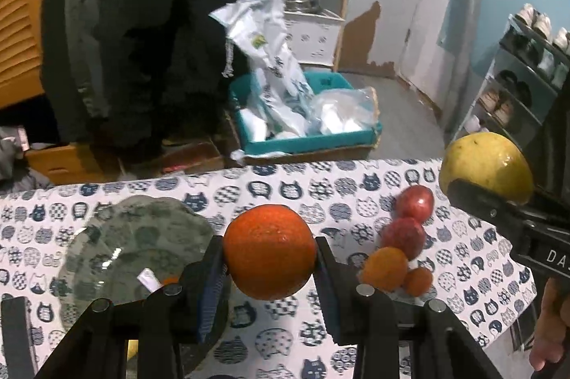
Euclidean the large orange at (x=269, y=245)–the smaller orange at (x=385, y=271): 0.243 metres.
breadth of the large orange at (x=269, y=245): 0.038 metres.
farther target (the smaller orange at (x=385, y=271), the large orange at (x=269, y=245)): The smaller orange.
